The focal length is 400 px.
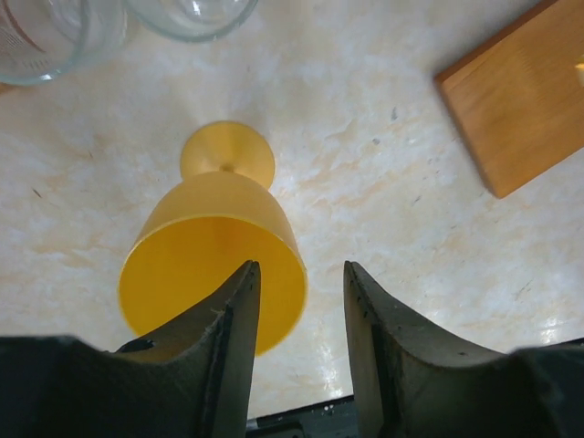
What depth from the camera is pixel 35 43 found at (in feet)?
0.63

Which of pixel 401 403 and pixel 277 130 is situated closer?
pixel 401 403

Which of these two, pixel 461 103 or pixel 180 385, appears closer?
pixel 180 385

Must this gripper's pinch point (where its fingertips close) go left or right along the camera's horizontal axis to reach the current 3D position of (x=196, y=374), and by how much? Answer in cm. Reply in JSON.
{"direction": "left", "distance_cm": 1.8}

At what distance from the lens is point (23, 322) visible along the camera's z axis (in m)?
0.37

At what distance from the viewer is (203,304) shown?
100mm

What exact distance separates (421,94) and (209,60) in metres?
0.16

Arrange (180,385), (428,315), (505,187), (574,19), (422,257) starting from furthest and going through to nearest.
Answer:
(428,315) > (422,257) > (505,187) > (574,19) > (180,385)

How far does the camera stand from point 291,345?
41.2 cm

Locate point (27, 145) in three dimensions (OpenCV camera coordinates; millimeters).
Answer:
(-198, -55, 298)

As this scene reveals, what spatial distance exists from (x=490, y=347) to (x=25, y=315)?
0.48m

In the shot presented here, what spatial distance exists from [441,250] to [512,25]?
0.20 metres

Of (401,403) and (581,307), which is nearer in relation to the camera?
(401,403)

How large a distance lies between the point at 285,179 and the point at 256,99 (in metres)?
0.07

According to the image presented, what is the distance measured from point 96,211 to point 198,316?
274 mm

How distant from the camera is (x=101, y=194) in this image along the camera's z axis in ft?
1.05

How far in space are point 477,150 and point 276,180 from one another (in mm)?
165

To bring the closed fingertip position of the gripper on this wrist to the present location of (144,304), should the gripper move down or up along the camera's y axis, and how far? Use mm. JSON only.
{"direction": "down", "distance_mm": 20}

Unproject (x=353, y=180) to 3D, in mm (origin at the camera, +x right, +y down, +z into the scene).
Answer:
(53, -33, 335)

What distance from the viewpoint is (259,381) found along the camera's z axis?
1.415 feet

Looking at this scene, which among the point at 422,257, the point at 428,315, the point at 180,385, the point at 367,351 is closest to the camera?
the point at 180,385

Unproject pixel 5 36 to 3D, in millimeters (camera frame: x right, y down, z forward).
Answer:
(-134, -85, 185)

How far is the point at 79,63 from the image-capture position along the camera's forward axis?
19.8cm

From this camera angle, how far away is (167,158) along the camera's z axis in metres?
0.31

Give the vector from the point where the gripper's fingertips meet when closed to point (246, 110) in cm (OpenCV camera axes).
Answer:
(-3.8, -10.2, 15.2)

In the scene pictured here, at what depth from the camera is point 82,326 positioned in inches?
14.82

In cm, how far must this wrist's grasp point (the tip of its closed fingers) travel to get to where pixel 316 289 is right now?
23.9
